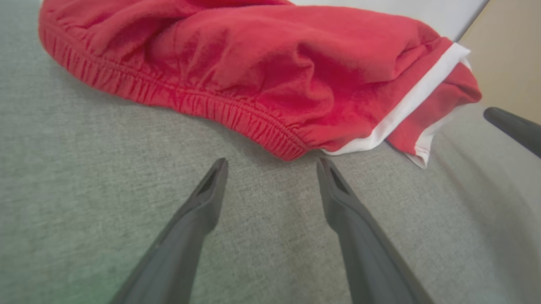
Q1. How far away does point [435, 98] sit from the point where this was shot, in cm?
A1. 17.4 centimeters

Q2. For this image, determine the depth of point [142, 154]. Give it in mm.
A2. 109 millimeters

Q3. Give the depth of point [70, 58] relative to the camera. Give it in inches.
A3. 4.4 inches

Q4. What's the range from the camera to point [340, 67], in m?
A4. 0.130 meters

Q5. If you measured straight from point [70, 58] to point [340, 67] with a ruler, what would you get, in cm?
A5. 14.6 centimeters

